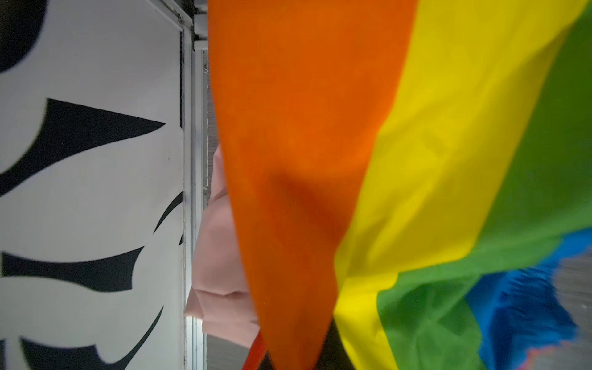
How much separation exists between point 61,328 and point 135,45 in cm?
27.2

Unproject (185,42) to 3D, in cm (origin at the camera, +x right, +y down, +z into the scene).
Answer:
(-15.6, -16.7, 27.4)

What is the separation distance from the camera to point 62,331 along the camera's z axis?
185 mm

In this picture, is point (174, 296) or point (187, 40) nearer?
point (187, 40)

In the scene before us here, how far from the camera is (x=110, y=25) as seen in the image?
21.3 centimetres

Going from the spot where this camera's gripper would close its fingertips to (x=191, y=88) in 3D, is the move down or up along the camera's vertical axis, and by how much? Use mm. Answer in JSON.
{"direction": "up", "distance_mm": 160}

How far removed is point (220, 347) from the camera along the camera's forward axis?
0.261 metres

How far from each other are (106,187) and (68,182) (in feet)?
0.102

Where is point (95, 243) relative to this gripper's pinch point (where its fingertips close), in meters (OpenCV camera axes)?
(-0.208, 0.011, 0.114)

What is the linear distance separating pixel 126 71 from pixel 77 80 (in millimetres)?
50

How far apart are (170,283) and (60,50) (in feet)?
0.906

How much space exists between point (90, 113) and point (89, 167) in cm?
4.8

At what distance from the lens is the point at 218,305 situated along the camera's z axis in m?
0.189

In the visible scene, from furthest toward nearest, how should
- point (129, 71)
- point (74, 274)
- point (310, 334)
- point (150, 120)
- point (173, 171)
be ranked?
point (173, 171) → point (150, 120) → point (129, 71) → point (74, 274) → point (310, 334)

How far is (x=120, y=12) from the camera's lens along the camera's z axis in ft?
0.724

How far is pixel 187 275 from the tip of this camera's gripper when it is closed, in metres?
0.307

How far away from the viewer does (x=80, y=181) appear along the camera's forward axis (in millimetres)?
194

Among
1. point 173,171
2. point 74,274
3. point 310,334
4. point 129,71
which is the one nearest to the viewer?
point 310,334

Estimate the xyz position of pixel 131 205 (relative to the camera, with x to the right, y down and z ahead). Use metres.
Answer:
(-0.201, 0.030, 0.242)

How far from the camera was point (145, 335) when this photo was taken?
0.870 feet

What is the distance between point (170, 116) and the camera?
28.7 centimetres

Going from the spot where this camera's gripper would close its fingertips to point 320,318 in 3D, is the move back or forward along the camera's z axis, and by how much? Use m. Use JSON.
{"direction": "back", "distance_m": 0.024}

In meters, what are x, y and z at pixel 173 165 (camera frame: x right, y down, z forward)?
(-0.186, -0.016, 0.297)

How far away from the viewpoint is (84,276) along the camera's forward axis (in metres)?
0.199

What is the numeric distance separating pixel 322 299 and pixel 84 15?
11.89 inches

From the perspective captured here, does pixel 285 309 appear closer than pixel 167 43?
Yes
